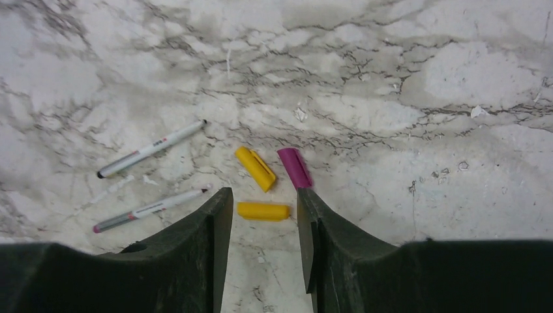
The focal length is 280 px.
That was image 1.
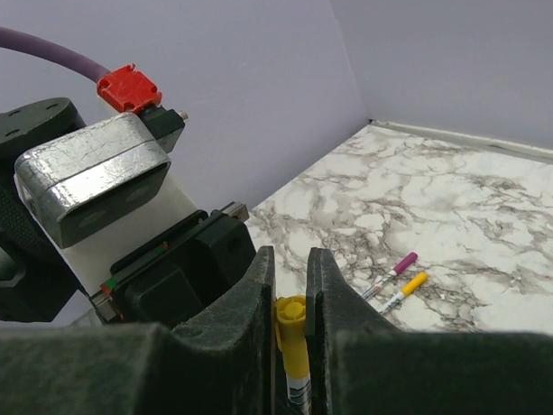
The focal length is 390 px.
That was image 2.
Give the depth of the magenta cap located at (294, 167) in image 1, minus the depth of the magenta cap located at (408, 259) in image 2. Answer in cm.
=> -32.4
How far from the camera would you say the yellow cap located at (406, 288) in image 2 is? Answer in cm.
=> 50.5
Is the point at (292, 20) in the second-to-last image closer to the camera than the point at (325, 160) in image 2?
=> Yep
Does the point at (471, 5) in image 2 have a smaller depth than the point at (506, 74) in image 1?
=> Nope
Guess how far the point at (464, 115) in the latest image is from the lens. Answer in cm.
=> 73.0
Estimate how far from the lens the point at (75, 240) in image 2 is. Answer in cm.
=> 14.4
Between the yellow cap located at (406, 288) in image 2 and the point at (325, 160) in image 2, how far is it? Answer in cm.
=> 43.3
